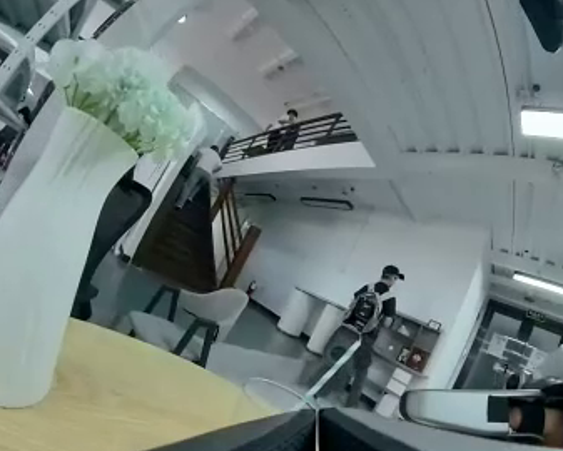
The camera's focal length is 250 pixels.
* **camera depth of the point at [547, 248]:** 2289 mm
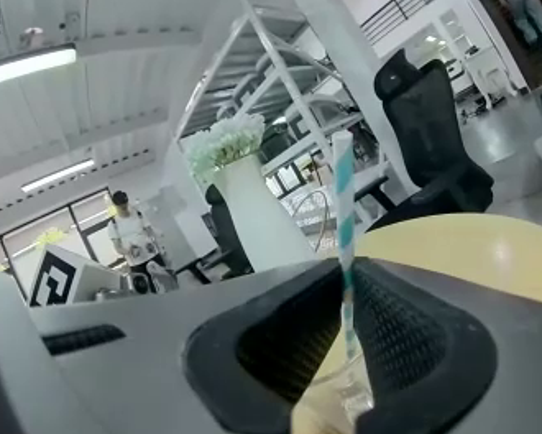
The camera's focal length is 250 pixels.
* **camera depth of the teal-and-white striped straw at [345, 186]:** 98 mm
